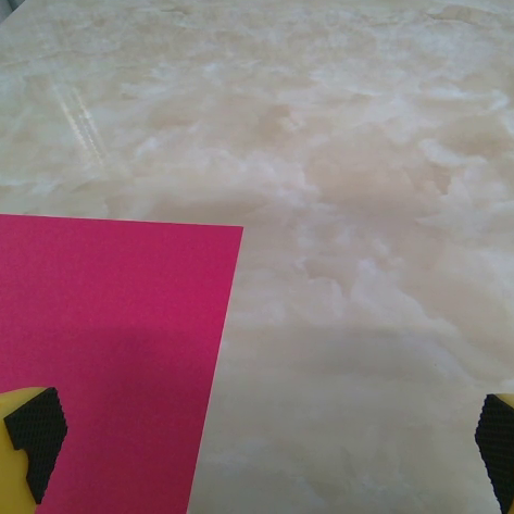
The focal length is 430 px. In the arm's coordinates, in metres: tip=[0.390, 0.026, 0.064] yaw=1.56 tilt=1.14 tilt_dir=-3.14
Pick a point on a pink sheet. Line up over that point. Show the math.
Pink sheet: at (103, 312)
Going straight down, the gripper lands at: (274, 471)
Offset right in the picture ~ -0.070 m
Offset up in the picture ~ 0.059 m
Picture right, in the arm's axes = (cos(yaw), sin(yaw)) = (cos(1.56), sin(1.56)) = (0.011, 1.000)
Picture up, in the arm's axes = (-sin(yaw), cos(yaw)) = (-1.000, 0.011)
Move = offset right * picture right + offset up * picture up = -0.070 * (0.011, 1.000) + 0.059 * (-1.000, 0.011) = (-0.060, -0.069) m
Goal = tip + move = (0.390, 0.026) + (-0.060, -0.069) = (0.330, -0.043) m
Length of the move = sqrt((-0.060)**2 + (-0.069)**2) = 0.091 m
Lined up to begin with (within 0.02 m)? 0.091 >= 0.02, so no
